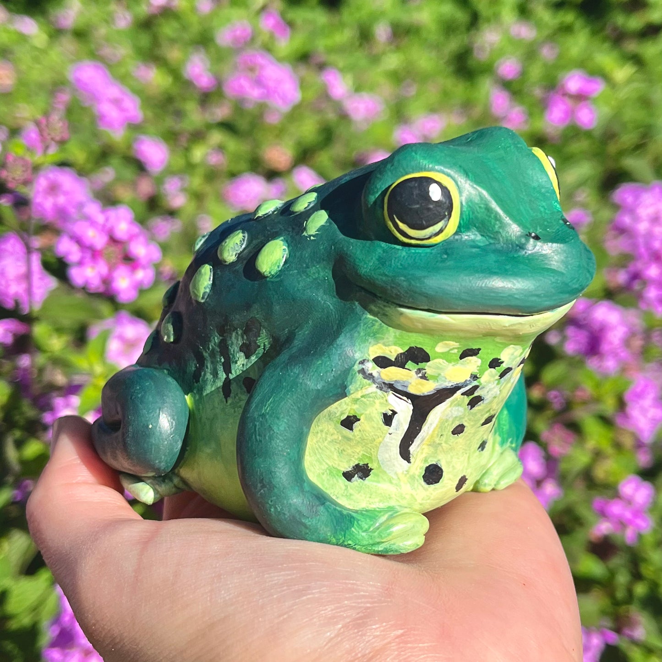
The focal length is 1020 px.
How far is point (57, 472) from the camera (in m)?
0.245
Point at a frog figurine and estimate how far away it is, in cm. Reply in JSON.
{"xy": [355, 346], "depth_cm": 20.1}
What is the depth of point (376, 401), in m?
0.205
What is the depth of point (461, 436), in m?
0.216
